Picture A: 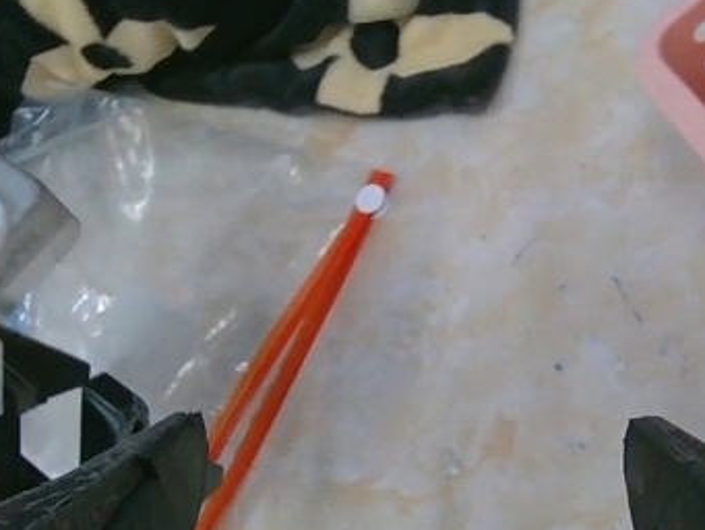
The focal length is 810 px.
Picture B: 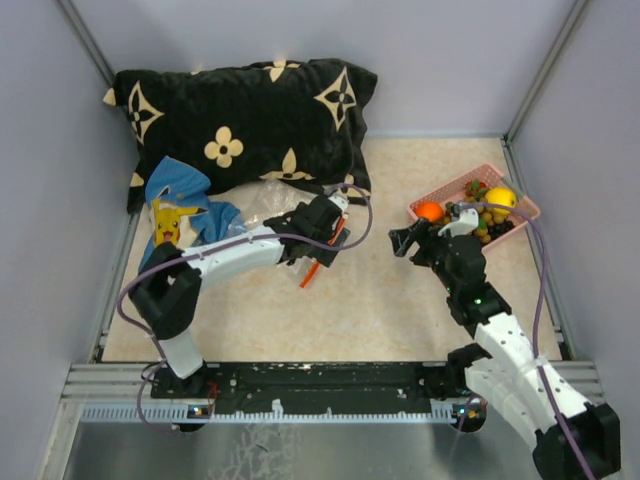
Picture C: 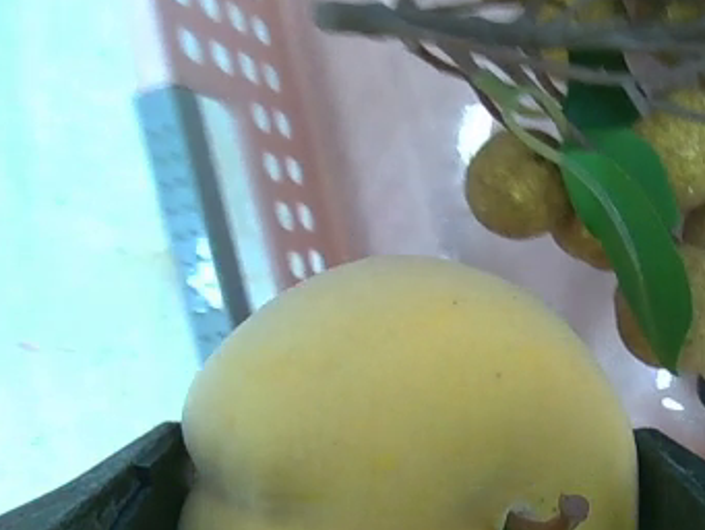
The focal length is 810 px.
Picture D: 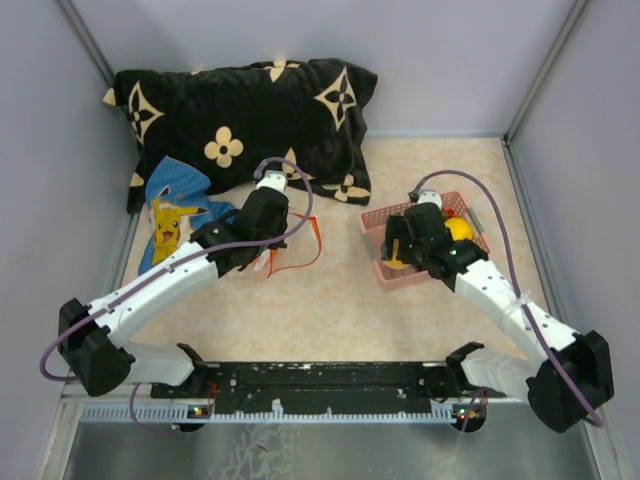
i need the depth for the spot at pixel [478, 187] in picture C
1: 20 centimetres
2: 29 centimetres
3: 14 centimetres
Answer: 1: 20 centimetres
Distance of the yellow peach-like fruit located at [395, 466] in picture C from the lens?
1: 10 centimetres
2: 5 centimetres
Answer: 1: 10 centimetres
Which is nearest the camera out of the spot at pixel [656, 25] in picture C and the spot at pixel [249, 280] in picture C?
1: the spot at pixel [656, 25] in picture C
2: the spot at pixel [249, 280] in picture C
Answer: 1: the spot at pixel [656, 25] in picture C
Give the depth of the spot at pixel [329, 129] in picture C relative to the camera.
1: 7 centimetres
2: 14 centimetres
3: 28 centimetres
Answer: 3: 28 centimetres
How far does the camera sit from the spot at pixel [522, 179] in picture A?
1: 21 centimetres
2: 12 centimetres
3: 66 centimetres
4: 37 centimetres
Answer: 4: 37 centimetres
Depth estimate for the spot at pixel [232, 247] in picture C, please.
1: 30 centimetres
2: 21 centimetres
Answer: 2: 21 centimetres
